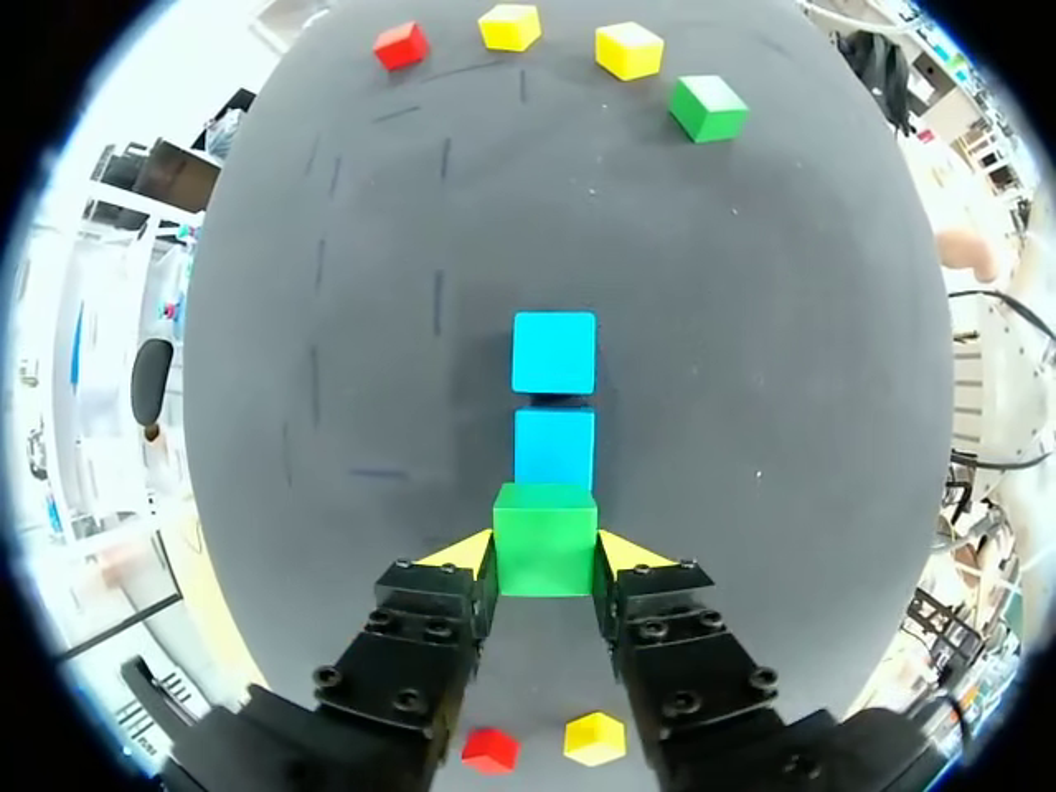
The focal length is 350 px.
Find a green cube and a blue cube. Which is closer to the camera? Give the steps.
Green cube: at (545, 523), depth ≈ 9.5 cm
Blue cube: at (555, 342), depth ≈ 12.5 cm
Comparison: 9.5 < 12.5
Closer: green cube
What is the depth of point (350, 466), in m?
0.169
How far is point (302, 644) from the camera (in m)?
0.187
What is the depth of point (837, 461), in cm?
14.0
